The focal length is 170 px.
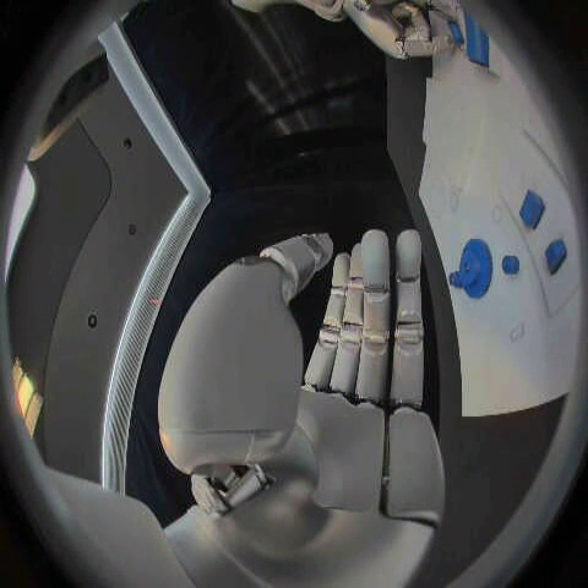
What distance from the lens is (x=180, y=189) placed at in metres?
1.449

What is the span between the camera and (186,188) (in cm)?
149.0

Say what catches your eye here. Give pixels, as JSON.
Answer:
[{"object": "board", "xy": [502, 355]}]
